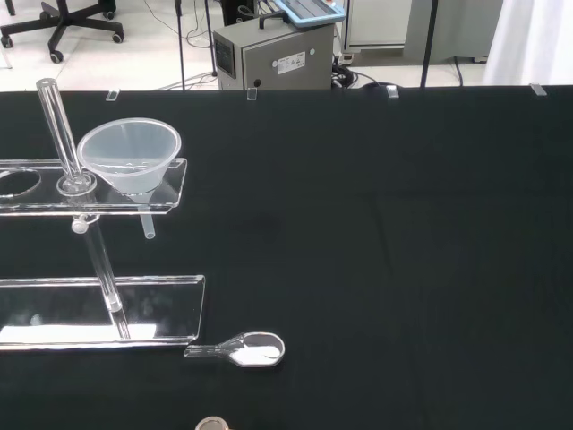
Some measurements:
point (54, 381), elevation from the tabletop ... 0.0 cm
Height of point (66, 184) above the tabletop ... 18.8 cm
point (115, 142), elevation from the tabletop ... 21.6 cm
